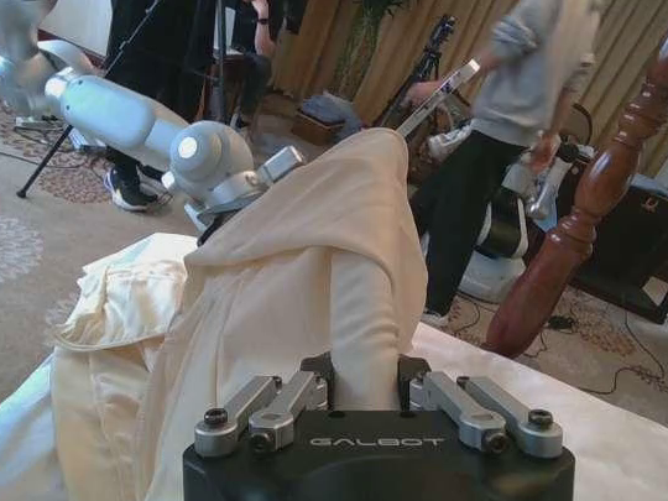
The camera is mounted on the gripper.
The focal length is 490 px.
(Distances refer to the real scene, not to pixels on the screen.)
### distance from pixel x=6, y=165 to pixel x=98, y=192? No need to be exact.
About 0.4 meters.

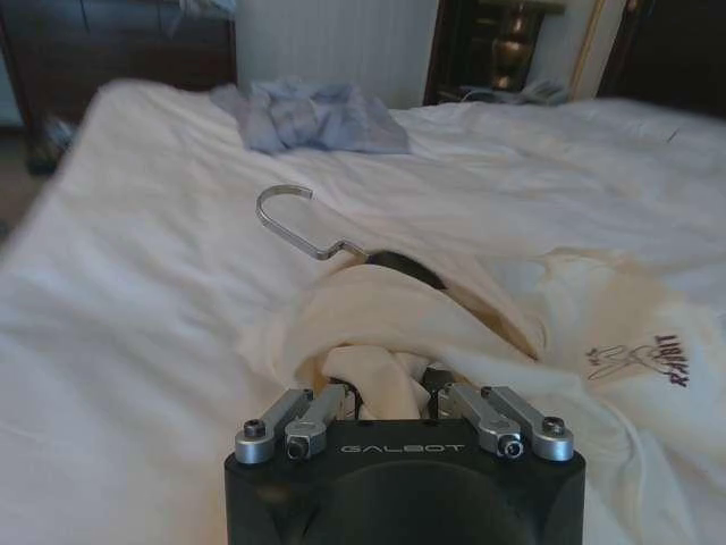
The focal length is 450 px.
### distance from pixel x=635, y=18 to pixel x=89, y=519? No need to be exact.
About 2.5 meters.

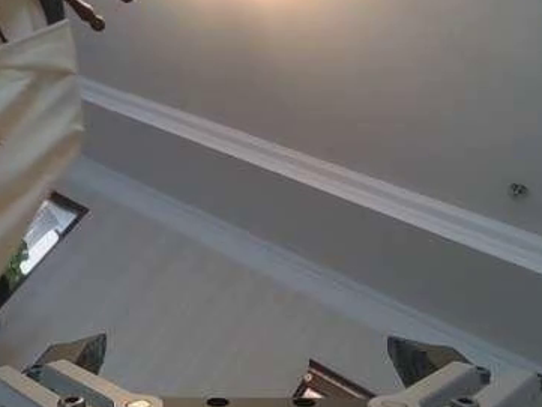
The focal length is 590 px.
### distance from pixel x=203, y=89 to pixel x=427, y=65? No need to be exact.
About 1.4 meters.

